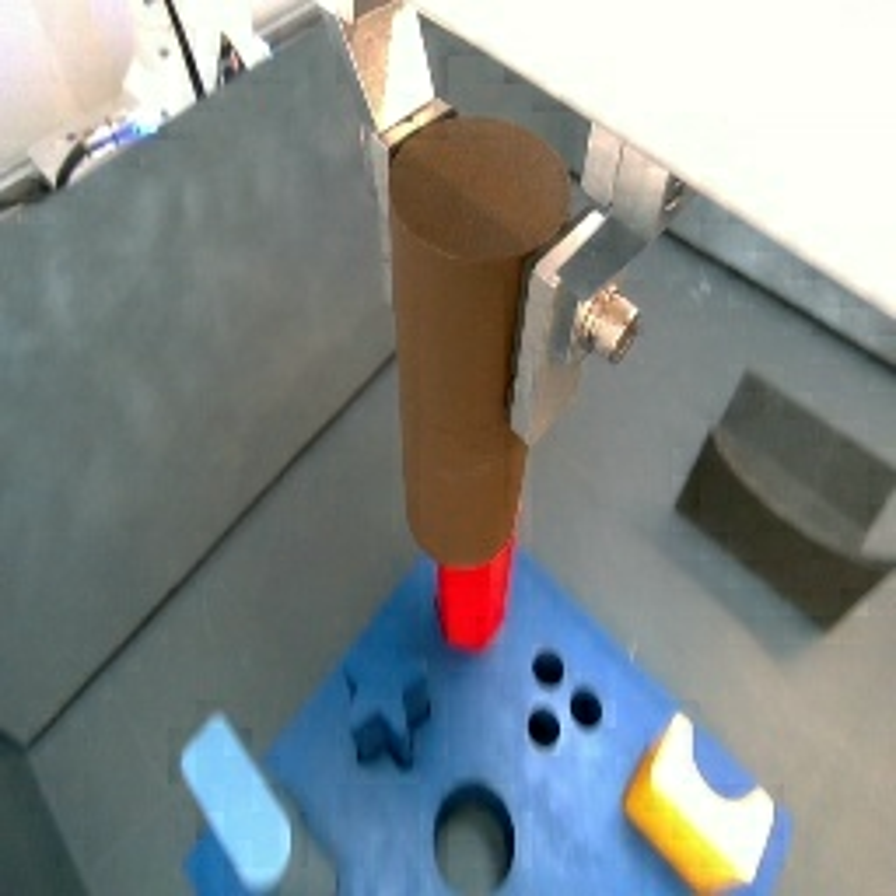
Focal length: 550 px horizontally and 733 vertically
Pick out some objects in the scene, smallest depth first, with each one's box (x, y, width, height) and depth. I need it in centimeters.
- light blue block: [182, 714, 108, 182]; 20.3 cm
- yellow and white block: [623, 714, 151, 182]; 23.8 cm
- red block: [438, 539, 76, 112]; 28.5 cm
- blue board with holes: [186, 553, 570, 343]; 33.2 cm
- dark gray curved block: [679, 374, 217, 252]; 43.0 cm

